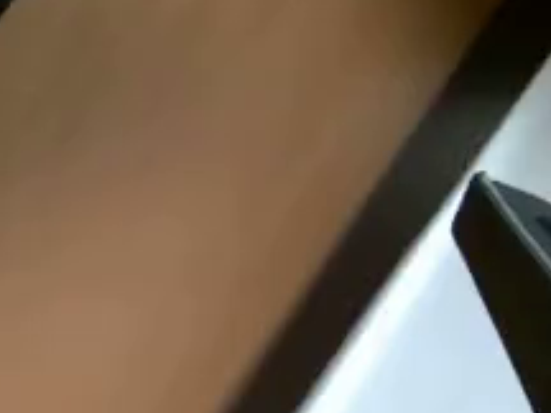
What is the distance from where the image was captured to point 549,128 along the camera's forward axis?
70.4cm

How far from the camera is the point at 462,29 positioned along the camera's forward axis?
87.9cm

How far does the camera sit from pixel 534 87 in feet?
2.43

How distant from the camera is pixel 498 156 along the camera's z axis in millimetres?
731
